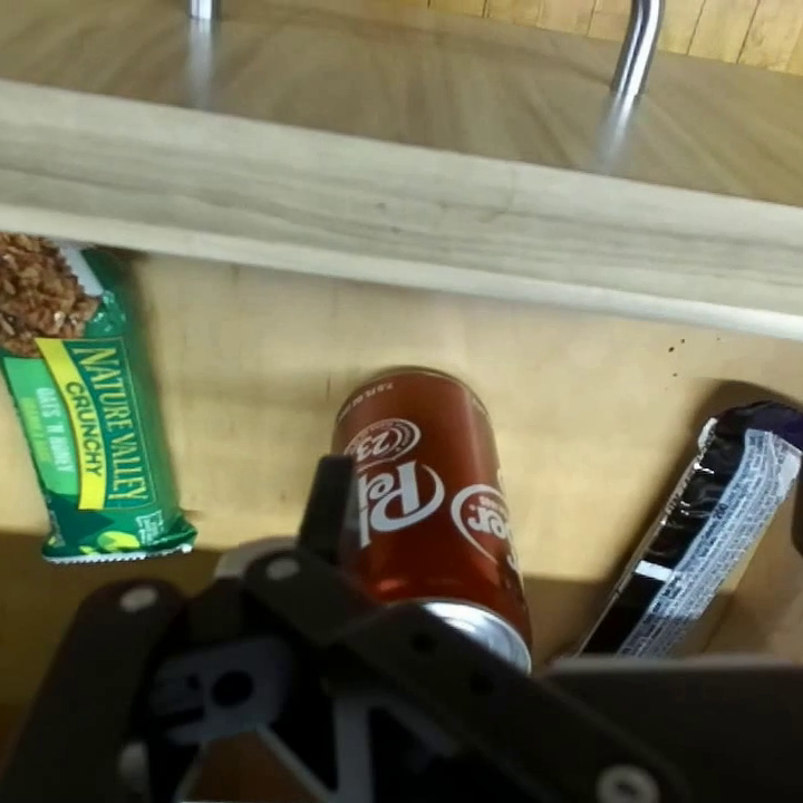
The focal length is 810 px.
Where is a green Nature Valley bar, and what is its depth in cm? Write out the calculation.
Location: (94, 423)
Edge pixels: (13, 406), (149, 366)
Span in the image = √((149 − 13)² + (406 − 366)²) = 142 px
Physical span ≈ 4.2 cm
Distance from the camera = focal length × physical span ÷ span in the image = 810 × 4.2 ÷ 142 = 24.0 cm
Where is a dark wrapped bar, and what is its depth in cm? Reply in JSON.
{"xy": [696, 545], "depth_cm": 30.3}
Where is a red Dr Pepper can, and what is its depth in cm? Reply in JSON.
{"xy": [429, 492], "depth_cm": 21.9}
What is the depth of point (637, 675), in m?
0.092
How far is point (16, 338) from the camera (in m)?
0.239
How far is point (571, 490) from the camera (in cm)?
31.1
